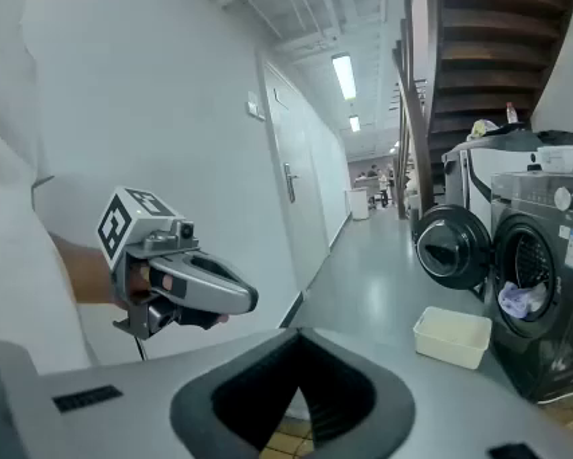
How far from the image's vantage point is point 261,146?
4.402ft

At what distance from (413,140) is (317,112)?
5.763ft

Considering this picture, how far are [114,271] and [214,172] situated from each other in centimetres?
84.9

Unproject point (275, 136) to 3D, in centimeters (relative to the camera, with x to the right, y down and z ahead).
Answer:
(-9.0, -72.8, 150.2)

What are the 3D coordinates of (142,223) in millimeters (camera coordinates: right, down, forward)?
(-138, -6, 174)

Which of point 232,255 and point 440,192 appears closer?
point 232,255

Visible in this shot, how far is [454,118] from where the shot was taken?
60.85 inches

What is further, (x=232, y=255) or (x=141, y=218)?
(x=232, y=255)

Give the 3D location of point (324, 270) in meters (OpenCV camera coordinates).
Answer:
(0.412, 0.453, 2.172)

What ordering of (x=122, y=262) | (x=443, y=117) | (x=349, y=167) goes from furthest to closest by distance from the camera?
(x=349, y=167)
(x=443, y=117)
(x=122, y=262)

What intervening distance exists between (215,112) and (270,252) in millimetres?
887

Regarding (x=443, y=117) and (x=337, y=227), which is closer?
(x=443, y=117)

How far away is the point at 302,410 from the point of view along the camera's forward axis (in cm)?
75.2

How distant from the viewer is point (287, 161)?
1700mm

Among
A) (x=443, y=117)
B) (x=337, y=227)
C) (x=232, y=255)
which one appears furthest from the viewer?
(x=337, y=227)

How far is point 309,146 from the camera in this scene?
2.371 meters

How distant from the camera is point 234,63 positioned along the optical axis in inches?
42.98

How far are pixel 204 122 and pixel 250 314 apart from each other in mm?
1008

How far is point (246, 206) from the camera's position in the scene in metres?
1.140

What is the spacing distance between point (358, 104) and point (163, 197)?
4.306 metres

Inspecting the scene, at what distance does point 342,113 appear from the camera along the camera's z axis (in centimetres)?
392.9

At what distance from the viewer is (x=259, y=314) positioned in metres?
1.117

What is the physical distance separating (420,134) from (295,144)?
4.406 ft
